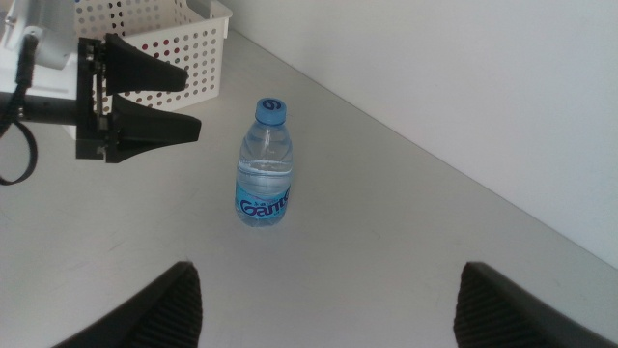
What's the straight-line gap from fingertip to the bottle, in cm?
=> 35.1cm
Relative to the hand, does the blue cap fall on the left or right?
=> left
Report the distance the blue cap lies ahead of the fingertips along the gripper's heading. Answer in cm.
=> 33.8cm
